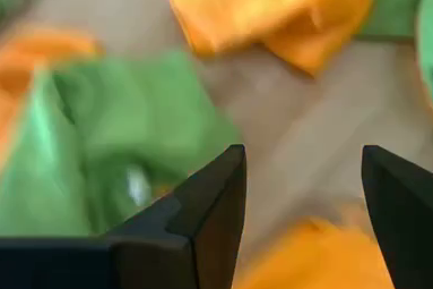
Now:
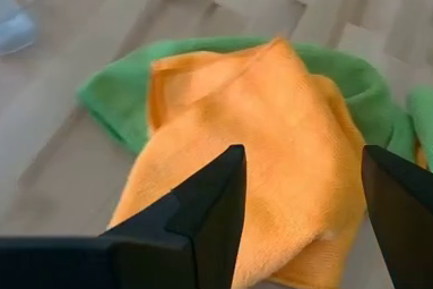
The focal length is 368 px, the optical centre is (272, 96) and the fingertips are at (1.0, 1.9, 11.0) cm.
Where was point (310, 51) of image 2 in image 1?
out of view
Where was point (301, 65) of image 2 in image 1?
out of view
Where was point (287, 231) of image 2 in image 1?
[286, 1]
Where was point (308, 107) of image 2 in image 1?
out of view
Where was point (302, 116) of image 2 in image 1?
out of view
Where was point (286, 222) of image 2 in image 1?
out of view
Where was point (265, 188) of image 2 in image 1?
out of view
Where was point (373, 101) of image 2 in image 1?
out of view
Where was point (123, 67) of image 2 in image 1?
out of view
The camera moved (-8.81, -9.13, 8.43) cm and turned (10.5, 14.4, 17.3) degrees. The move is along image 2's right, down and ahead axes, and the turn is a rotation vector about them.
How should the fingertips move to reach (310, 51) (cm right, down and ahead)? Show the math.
In image 1: out of view, so can't triangulate
Depth by eye ≈ 30.5 cm
Right of the camera = (x - centre x) × depth / focal length = (310 - 272) × 30.5 / 368 = 3.1 cm
Down from the camera = (y - centre y) × depth / focal length = (51 - 96) × 30.5 / 368 = -3.7 cm
From the fingertips = (right, down, depth) - fingertips = (3.1, -3.7, 30.5) - (1.0, 1.9, 11.0) = (2.1, -5.6, 19.5) cm
If I closed now, would that point be between the fingertips? no
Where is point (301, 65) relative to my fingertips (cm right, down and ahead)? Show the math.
In image 1: out of view, so can't triangulate
Depth by eye ≈ 25.3 cm
Right of the camera = (x - centre x) × depth / focal length = (301 - 272) × 25.3 / 368 = 2.0 cm
Down from the camera = (y - centre y) × depth / focal length = (65 - 96) × 25.3 / 368 = -2.1 cm
From the fingertips = (right, down, depth) - fingertips = (2.0, -2.1, 25.3) - (1.0, 1.9, 11.0) = (1.0, -4.0, 14.3) cm
If I closed now, would that point be between the fingertips? no
